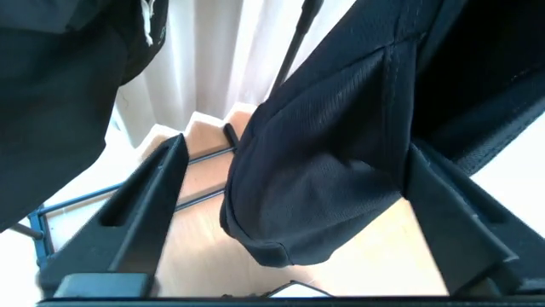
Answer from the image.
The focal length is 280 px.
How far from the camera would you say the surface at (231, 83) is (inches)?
About 40.5 inches
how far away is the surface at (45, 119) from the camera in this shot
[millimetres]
About 312 millimetres
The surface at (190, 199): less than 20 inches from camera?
Nope
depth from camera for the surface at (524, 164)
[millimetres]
About 1111 millimetres
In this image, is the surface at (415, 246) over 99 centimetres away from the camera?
Yep
